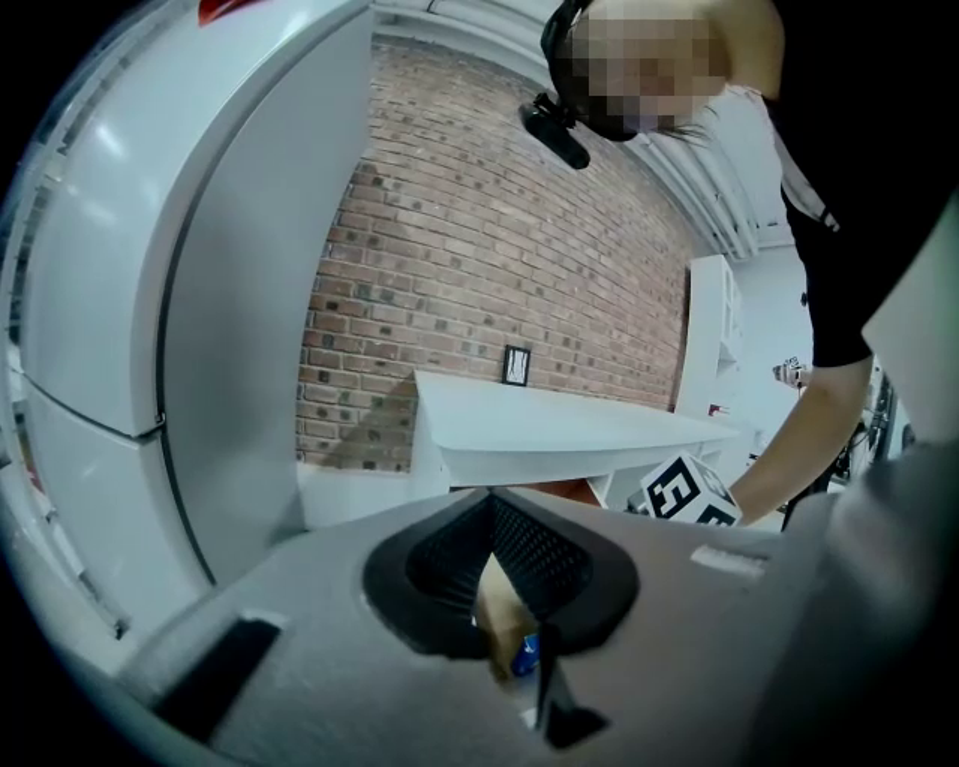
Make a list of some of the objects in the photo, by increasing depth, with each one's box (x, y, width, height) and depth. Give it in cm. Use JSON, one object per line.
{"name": "white cabinet", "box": [411, 372, 326, 131], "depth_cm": 24.3}
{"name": "black picture frame", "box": [500, 345, 32, 41], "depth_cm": 86.5}

